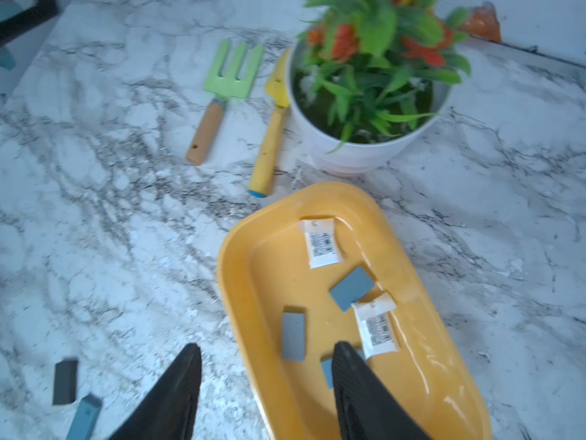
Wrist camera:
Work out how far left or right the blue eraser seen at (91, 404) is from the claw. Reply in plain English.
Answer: Centering the tool tip on the blue eraser seen at (91, 404) calls for a sideways translation of 20.5 cm left.
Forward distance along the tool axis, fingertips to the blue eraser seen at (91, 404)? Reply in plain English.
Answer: Along the gripper's pointing direction, the blue eraser seen at (91, 404) lies ahead of the fingertips by 10.7 cm.
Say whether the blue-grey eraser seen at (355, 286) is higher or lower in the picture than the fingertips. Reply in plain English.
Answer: In the picture, the blue-grey eraser seen at (355, 286) appears higher than the fingertips.
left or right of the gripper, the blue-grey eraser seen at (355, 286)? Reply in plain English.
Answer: Relative to my fingers, the blue-grey eraser seen at (355, 286) is on my right.
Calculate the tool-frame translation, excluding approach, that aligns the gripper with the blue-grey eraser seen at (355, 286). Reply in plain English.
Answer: The sideways and vertical offset from the gripper's axis to the blue-grey eraser seen at (355, 286) is 9.9 cm right and 9.0 cm down.
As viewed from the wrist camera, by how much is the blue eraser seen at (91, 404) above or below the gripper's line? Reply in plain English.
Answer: The gripper's vertical error to the blue eraser seen at (91, 404), expressed in its own frame, is 23.0 cm down.
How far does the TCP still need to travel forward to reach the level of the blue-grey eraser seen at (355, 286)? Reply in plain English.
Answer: The forward offset of the blue-grey eraser seen at (355, 286) from the gripper's fingertips along the tool axis is 14.4 cm.
